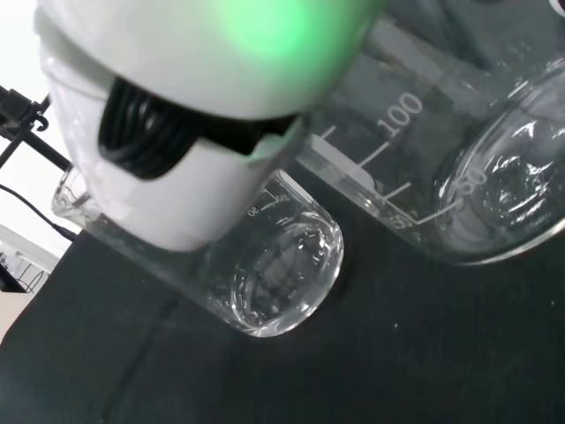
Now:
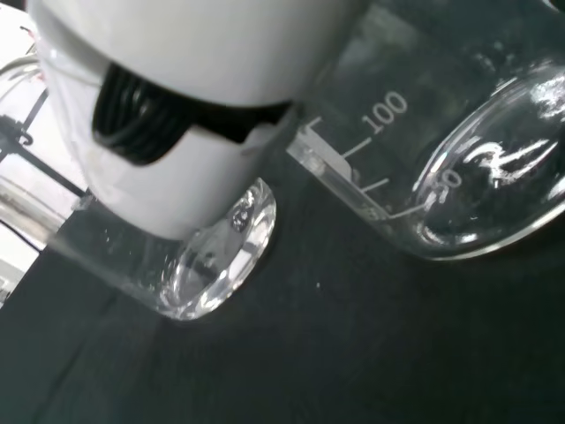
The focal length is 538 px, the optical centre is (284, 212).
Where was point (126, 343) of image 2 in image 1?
[197, 348]
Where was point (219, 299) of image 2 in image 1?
[294, 323]
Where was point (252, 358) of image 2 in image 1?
[336, 384]
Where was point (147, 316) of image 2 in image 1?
[217, 326]
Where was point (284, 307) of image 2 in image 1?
[364, 341]
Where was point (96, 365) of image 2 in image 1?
[167, 365]
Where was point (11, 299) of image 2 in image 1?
[49, 281]
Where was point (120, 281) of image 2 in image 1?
[206, 301]
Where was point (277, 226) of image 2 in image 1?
[348, 259]
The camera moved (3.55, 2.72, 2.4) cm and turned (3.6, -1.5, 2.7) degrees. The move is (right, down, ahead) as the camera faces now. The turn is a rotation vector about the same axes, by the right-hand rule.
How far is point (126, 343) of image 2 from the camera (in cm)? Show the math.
In image 1: (197, 348)
Lens distortion: small
With the camera's turn undone = (197, 348) rotated by (-3.6, 1.5, -2.7) degrees = (217, 388)
Shift in x = 217 - 126 = 91 px
Pixels from centre = 217 - 284 = -67 px
Depth = (focal length * move right - pixels from centre * move ahead) / shift = (538 * 3.55 - (-67) * 2.4) / 91 = (1909.9 - (-160.8)) / 91 = 2070.7 / 91 = 22.8 cm
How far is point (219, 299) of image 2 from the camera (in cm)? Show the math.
In image 1: (294, 323)
Lens distortion: small
With the camera's turn undone = (294, 323) rotated by (-3.6, 1.5, -2.7) degrees = (314, 358)
Shift in x = 314 - 219 = 95 px
Pixels from centre = 314 - 284 = 30 px
Depth = (focal length * move right - pixels from centre * move ahead) / shift = (538 * 3.55 - 30 * 2.4) / 95 = (1909.9 - 72) / 95 = 1837.9 / 95 = 19.3 cm
